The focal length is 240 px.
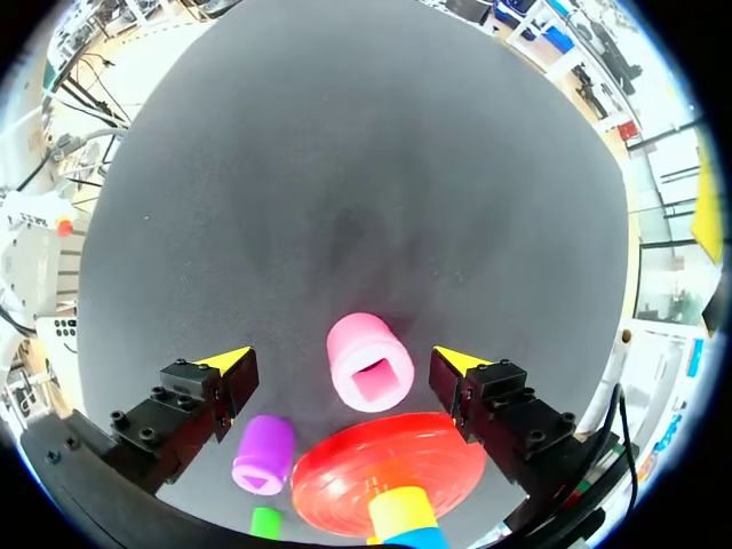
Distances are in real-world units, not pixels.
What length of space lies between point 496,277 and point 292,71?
0.220 metres

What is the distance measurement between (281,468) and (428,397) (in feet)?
0.354

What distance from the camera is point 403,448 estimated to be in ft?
0.405

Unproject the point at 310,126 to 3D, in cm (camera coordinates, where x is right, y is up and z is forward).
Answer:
(-2.8, 9.4, 14.0)

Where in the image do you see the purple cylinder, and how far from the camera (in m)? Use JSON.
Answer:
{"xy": [263, 453], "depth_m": 0.099}

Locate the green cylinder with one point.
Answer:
[265,520]

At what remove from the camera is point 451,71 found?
14.9cm

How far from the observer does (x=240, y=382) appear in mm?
83

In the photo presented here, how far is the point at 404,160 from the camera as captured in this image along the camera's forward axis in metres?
0.145

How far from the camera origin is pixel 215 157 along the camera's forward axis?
135 mm

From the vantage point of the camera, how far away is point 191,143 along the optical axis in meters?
0.133

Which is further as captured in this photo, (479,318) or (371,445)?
(479,318)

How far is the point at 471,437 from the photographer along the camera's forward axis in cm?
6.1

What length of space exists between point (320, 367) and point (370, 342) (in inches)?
2.55

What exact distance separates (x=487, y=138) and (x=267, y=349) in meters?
0.222

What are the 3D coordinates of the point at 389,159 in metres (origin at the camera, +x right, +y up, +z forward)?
(0.024, 0.070, 0.144)

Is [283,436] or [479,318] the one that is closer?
[283,436]

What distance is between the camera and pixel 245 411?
0.137 m

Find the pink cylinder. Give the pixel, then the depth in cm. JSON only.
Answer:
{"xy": [370, 361], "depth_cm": 8.9}
